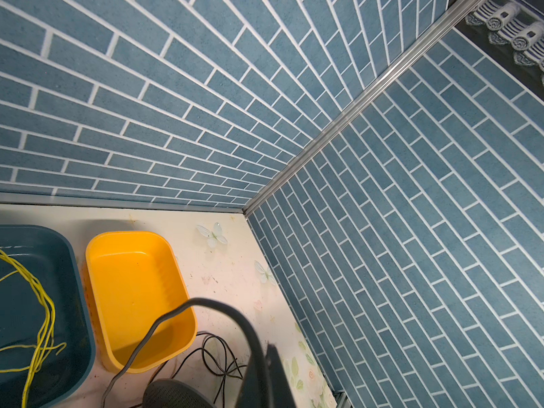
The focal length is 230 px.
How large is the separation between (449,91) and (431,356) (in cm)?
68.7

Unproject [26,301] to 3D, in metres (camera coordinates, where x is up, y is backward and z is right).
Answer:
(-0.139, -0.326, -0.381)

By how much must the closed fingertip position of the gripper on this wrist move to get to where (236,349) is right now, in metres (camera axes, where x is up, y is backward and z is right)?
(-0.287, -0.462, -0.087)

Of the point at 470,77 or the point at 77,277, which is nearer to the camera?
the point at 77,277

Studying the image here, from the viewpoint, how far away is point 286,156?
2.765ft

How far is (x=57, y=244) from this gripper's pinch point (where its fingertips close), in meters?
0.446

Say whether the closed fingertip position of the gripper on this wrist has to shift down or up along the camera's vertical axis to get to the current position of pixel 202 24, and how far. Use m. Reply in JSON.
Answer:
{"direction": "up", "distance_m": 0.319}

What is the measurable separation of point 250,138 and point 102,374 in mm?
574

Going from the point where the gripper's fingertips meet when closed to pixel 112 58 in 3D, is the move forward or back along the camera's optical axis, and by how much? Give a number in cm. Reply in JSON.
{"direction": "forward", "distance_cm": 25.7}

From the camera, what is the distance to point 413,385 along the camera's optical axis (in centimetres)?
65.6

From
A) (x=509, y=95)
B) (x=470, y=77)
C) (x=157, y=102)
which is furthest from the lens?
(x=470, y=77)

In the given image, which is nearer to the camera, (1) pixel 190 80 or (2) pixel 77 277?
(2) pixel 77 277

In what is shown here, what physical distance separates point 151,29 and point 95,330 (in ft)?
1.460

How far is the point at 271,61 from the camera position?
49.5 cm

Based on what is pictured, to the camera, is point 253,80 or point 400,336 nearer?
point 253,80

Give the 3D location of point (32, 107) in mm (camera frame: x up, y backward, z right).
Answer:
(135, -338, -358)

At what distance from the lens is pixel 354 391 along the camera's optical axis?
0.741m

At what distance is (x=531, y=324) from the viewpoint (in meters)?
0.545

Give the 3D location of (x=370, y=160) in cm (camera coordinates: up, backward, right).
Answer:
(12.6, -76.3, 31.5)

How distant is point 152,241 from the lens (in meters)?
0.503

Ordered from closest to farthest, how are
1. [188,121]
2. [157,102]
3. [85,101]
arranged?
[85,101] → [157,102] → [188,121]

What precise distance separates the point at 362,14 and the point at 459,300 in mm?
695

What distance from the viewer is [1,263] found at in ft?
1.083

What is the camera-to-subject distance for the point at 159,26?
34.8 cm

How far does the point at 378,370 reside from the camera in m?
0.708

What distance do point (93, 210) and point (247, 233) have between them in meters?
0.505

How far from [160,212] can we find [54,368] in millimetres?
380
